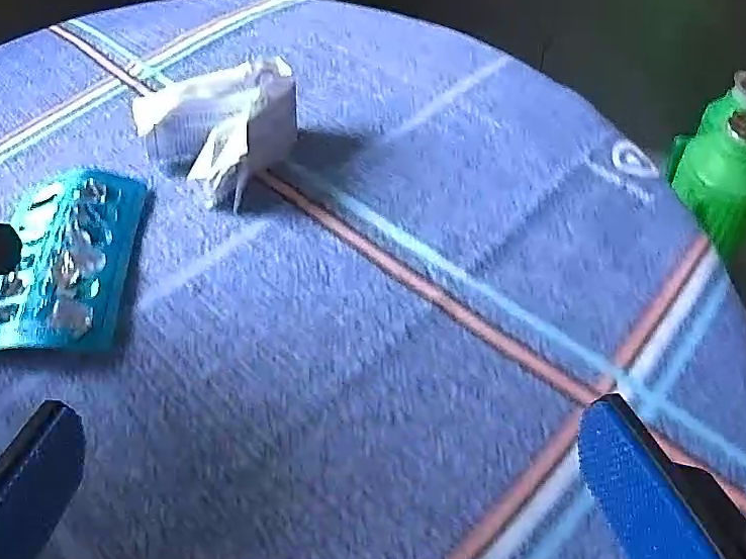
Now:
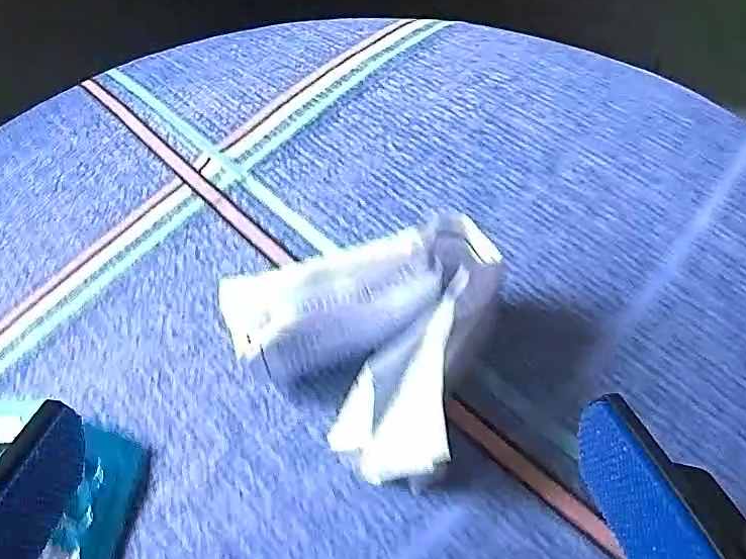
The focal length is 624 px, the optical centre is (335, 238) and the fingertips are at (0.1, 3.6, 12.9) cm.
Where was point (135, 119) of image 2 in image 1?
[86, 44]
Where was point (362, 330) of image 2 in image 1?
[212, 115]
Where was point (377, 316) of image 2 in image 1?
[221, 107]
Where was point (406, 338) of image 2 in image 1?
[234, 116]
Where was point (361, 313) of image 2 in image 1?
[212, 106]
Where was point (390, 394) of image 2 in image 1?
[221, 145]
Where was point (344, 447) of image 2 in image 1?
[194, 180]
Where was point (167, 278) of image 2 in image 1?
[98, 123]
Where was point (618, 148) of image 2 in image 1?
[402, 60]
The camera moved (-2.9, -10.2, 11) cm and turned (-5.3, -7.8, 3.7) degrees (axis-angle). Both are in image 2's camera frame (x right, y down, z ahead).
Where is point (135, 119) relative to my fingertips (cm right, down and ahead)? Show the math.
In image 1: (86, 44)
Lens distortion: too large to triangulate
Depth by eye ≈ 28.5 cm
Right of the camera ≈ -9.6 cm
Down from the camera ≈ -5.7 cm
From the fingertips = (right, down, depth) - fingertips = (-9.6, -5.7, 28.5) - (0.1, 3.6, 12.9) = (-9.7, -9.3, 15.6) cm
Would closing now pinch that exact spot? no
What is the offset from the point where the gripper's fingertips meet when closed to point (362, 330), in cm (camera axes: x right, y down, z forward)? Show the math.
In image 1: (212, 115)
Lens distortion: small
With the camera's turn undone = (212, 115) rotated by (5.3, 7.8, -3.7) degrees = (287, 62)
Shift in y = 62 - 330 = -268 px
Pixels from centre = 62 - 238 = -176 px
Depth = (focal length · move down - pixels from centre · move ahead) / shift = (624 · (-10.2) - (-176) · 11) / (-268) = (-6364.8 - (-1936)) / (-268) = -4428.8 / (-268) = 16.5 cm
Right of the camera = (x - centre x) · depth / focal length = (362 - 335) · 16.5 / 624 = 0.7 cm
Down from the camera = (y - centre y) · depth / focal length = (330 - 238) · 16.5 / 624 = 2.4 cm
From the fingertips = (right, down, depth) - fingertips = (0.7, 2.4, 16.5) - (0.1, 3.6, 12.9) = (0.6, -1.2, 3.6) cm
Would closing now pinch that exact spot? no
